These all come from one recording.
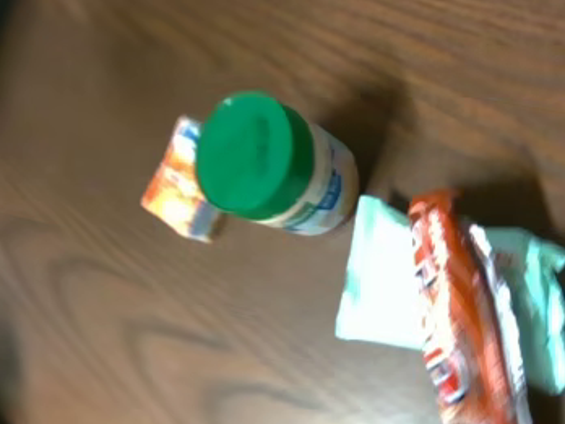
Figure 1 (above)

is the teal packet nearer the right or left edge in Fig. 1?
Right.
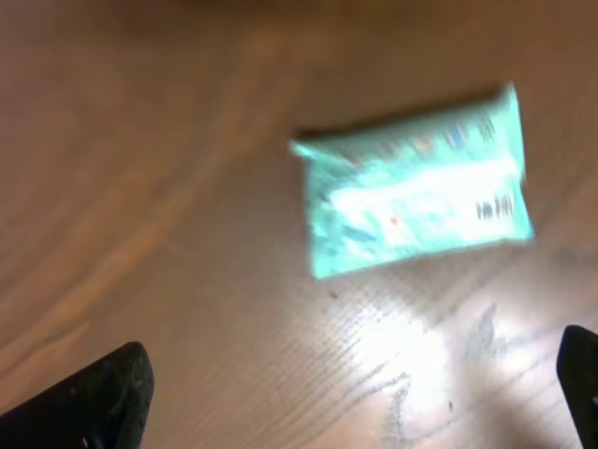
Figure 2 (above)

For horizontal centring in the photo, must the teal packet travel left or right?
Left.
